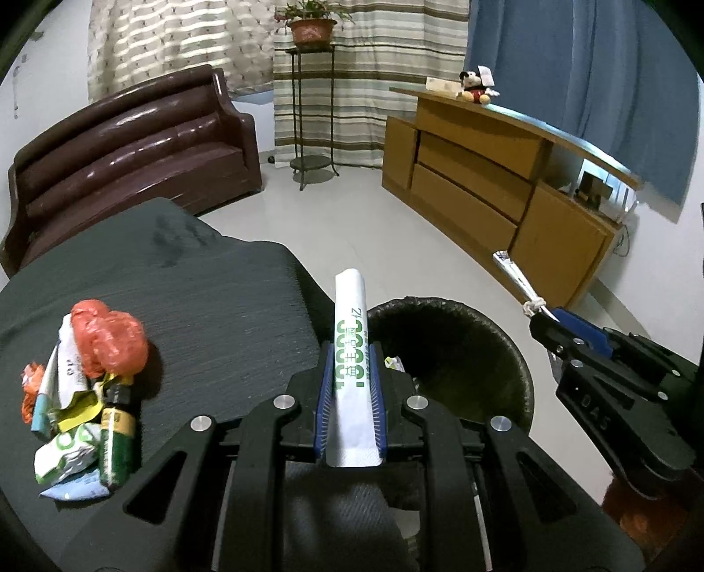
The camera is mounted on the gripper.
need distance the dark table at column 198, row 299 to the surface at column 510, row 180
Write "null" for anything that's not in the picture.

1.024 metres.

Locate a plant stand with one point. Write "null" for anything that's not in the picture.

column 313, row 163

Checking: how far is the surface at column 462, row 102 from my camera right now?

0.804 metres.

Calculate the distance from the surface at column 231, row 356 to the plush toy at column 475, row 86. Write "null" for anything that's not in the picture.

1.380 metres.

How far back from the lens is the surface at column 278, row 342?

0.165 metres.

